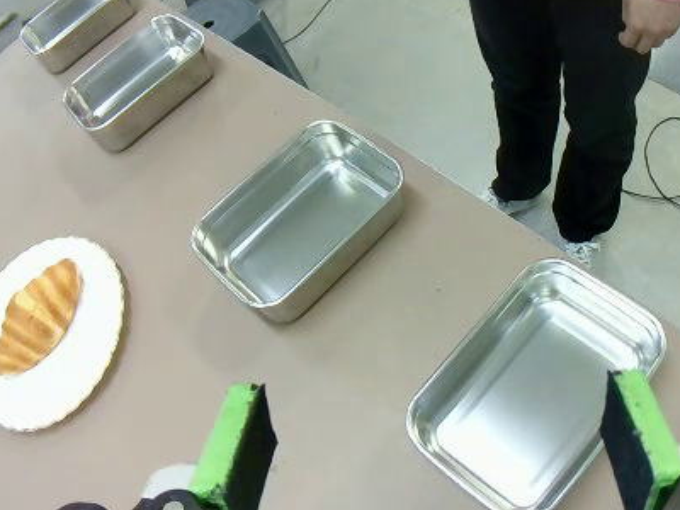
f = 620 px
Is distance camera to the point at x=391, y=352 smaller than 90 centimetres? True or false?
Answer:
True.
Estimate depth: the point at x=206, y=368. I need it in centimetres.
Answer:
Approx. 55.0 centimetres.
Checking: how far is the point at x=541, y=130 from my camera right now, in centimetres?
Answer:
Approx. 127.5 centimetres.
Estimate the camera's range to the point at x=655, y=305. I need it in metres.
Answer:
Approx. 1.351 metres.
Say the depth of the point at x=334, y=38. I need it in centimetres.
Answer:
Approx. 213.7 centimetres.
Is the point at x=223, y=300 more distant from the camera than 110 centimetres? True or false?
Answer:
False.
